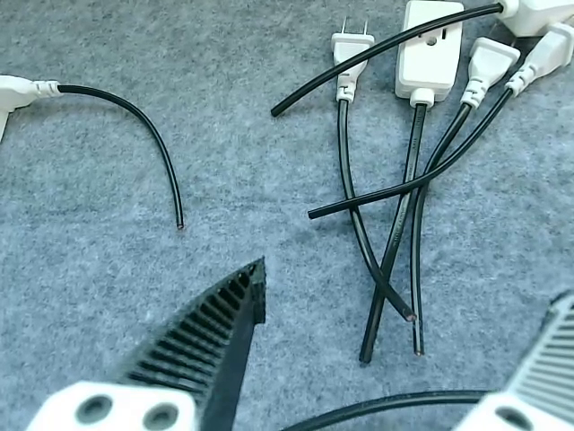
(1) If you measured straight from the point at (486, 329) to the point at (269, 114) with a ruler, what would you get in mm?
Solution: approx. 153 mm
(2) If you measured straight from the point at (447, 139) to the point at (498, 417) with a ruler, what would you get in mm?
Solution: approx. 160 mm
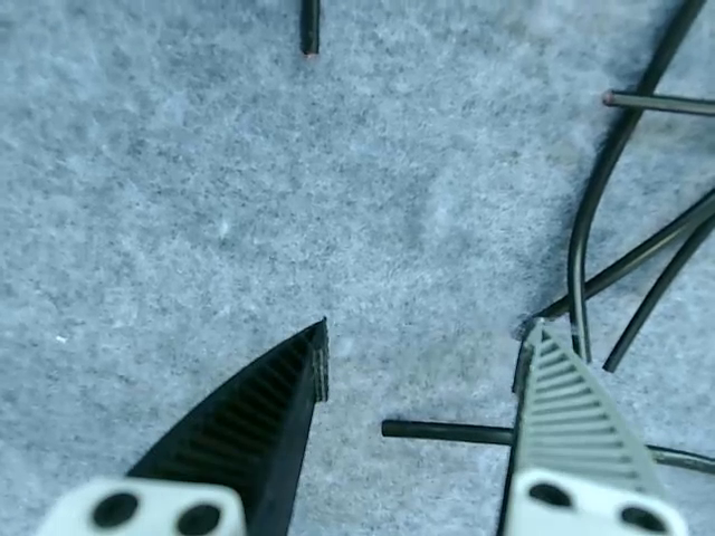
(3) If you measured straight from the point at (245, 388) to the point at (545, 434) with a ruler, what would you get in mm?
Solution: approx. 57 mm
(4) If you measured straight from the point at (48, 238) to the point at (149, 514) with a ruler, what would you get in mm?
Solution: approx. 89 mm
